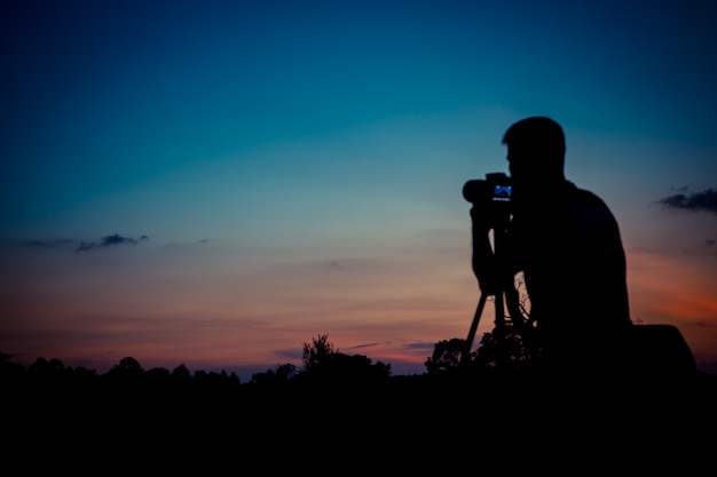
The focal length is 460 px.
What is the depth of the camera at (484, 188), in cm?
290.4
